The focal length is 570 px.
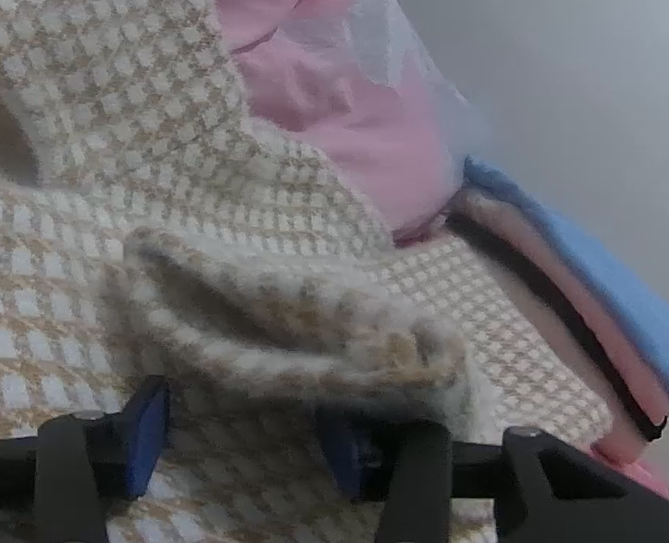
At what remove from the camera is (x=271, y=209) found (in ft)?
0.866

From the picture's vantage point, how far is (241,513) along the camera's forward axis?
0.133 metres

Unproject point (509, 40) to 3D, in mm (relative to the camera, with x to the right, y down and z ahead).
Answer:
(519, -644, 1468)

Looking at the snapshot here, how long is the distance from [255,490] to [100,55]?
16.0cm

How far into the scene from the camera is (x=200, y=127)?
0.225 meters

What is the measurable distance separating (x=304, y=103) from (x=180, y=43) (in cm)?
11.9

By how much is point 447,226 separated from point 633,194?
98.9 cm

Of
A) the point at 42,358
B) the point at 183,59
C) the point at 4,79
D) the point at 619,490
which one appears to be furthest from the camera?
the point at 183,59

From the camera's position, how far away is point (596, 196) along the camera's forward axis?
4.330 feet

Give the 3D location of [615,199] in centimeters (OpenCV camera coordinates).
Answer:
(71.2, -17.3, 129.1)

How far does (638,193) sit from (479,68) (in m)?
0.573

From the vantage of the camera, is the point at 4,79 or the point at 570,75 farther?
the point at 570,75

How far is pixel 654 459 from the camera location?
1.184m

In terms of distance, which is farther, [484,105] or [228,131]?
[484,105]

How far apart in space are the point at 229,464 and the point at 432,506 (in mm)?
74

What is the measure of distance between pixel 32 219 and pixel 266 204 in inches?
5.00

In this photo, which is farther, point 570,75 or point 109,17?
point 570,75

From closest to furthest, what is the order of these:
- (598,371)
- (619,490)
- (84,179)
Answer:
(619,490) < (84,179) < (598,371)

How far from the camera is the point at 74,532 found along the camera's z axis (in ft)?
0.204

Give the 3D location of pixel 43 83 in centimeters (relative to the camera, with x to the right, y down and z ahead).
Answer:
(-9.8, -6.6, 16.9)

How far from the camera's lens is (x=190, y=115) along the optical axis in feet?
0.722

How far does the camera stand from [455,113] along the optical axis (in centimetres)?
51.6

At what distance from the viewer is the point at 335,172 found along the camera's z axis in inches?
12.61
